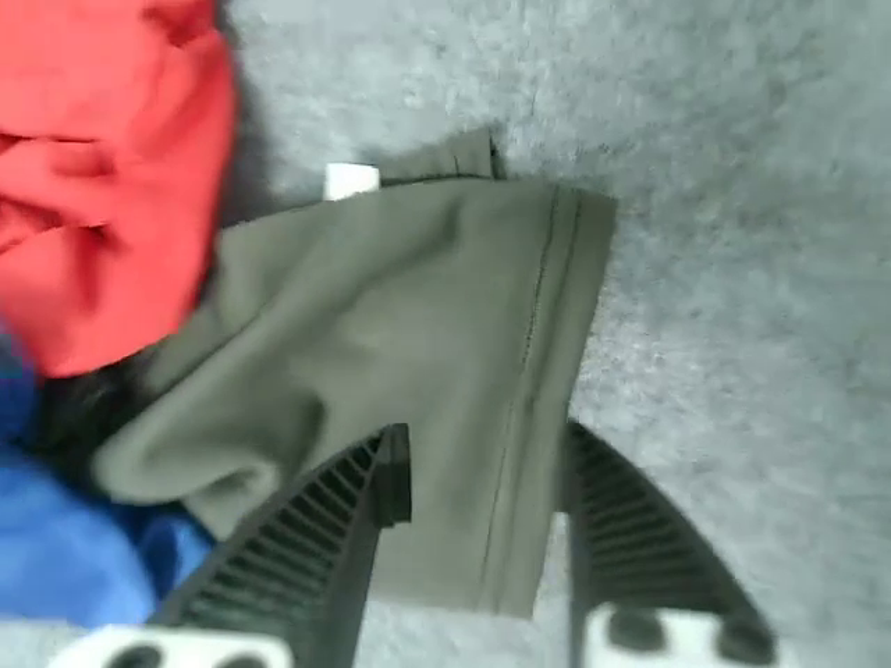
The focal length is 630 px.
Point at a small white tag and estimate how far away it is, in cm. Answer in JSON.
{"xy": [350, 180], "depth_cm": 19.2}
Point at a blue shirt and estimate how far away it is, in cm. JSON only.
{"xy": [57, 558], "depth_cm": 19.6}
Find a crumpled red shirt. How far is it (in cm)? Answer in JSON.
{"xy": [113, 153], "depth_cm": 18.1}
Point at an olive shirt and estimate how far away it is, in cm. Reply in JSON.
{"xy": [403, 320], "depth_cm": 19.5}
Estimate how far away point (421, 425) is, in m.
0.20
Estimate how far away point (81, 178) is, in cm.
17.9
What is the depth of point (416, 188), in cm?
18.7
